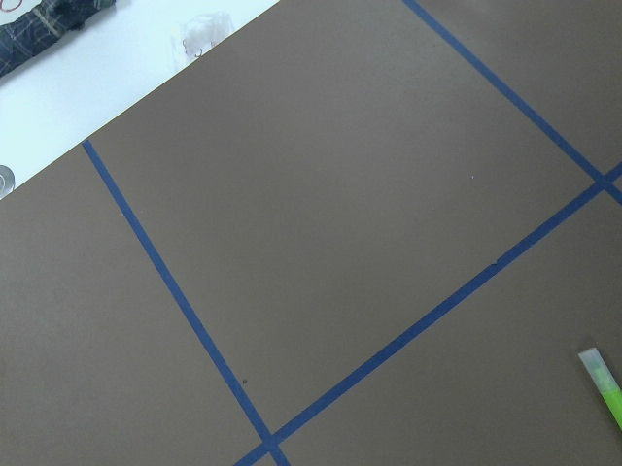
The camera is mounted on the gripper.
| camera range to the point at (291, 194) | 48 centimetres |
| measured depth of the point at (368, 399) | 42 centimetres |
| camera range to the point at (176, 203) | 50 centimetres |
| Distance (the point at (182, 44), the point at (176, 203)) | 31 centimetres |
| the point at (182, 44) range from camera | 68 centimetres |
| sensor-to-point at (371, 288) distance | 45 centimetres |
